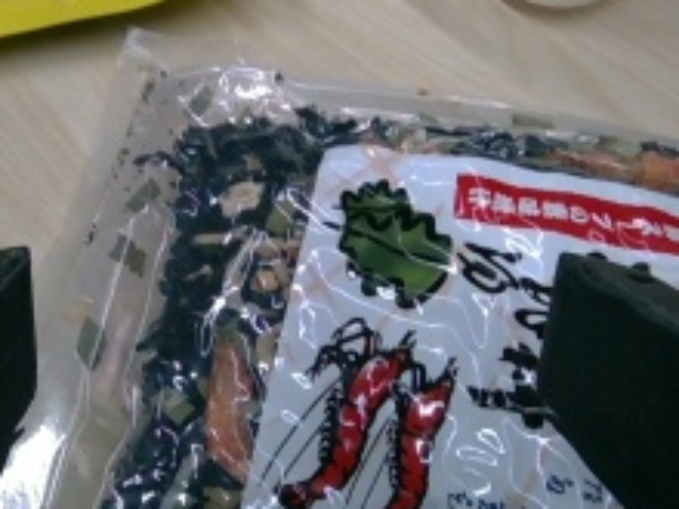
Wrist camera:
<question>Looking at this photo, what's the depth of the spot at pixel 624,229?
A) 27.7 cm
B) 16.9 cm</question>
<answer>B</answer>
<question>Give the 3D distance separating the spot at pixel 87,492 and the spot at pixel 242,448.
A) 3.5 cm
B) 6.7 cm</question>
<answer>A</answer>
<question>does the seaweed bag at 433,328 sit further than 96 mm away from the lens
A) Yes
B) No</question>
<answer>A</answer>
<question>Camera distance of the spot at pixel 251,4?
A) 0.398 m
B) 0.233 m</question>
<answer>B</answer>
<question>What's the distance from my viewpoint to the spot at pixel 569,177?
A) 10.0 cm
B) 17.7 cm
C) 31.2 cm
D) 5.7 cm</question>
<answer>B</answer>
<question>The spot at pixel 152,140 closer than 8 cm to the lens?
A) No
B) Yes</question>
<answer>A</answer>
